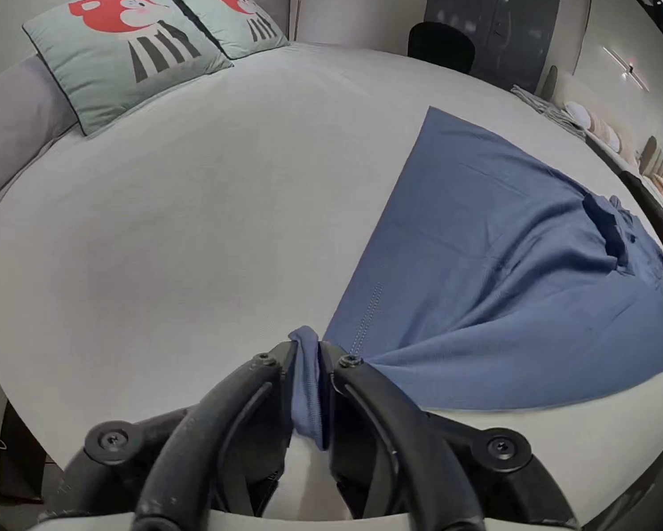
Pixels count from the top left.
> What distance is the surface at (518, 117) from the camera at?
About 50.4 cm.
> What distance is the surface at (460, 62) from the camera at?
About 120.3 cm.
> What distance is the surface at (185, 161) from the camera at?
About 20.9 cm.
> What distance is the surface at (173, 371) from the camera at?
About 11.2 cm.
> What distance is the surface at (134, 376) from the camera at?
About 10.4 cm.
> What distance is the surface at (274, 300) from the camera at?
About 14.4 cm.
